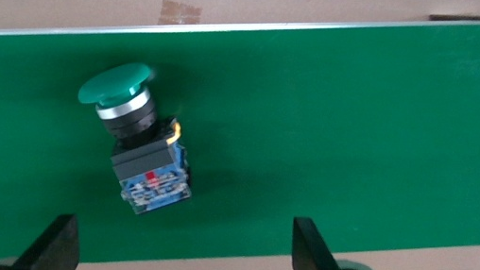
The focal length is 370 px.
gripper right or left of the green-capped button?
Answer:
Right.
To move away from the green-capped button, should the gripper go up or down in the image?
Answer:
Down.
